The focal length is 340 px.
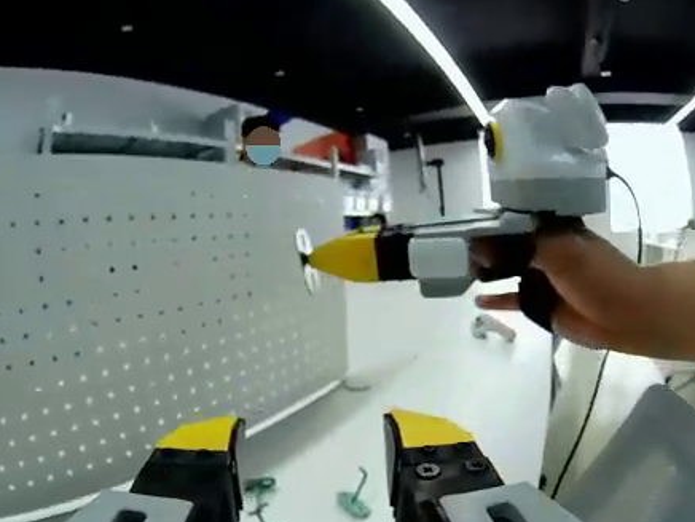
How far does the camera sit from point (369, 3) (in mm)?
2285

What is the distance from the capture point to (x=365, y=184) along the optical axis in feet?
15.468

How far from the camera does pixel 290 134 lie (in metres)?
4.082

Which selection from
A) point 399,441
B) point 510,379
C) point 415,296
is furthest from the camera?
point 415,296

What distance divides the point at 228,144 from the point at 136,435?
2665 mm

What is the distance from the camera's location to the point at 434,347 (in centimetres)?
77.2

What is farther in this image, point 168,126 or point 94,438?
point 168,126

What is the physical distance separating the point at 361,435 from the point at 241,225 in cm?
33.0

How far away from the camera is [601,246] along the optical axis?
153 millimetres

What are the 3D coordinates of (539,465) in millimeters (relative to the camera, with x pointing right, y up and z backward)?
(242, -245, -309)

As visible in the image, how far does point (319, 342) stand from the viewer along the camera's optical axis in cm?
55.4

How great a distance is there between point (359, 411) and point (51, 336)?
442 millimetres

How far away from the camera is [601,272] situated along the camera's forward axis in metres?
0.148

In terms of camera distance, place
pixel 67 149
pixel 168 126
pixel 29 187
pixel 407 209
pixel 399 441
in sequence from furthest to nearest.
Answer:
pixel 407 209 > pixel 168 126 > pixel 67 149 > pixel 29 187 > pixel 399 441

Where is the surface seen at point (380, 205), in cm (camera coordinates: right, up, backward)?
(49.1, 82.4, -498.1)

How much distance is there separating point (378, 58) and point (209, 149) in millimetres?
2044

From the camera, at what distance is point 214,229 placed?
15.05 inches

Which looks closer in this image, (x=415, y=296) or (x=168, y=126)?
(x=415, y=296)

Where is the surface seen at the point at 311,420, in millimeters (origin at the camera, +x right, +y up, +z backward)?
(-50, -243, -475)

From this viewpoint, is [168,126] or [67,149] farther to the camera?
[168,126]

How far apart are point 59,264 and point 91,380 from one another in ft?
0.398

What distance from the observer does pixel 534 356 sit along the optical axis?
0.639m

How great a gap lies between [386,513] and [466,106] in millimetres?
5349
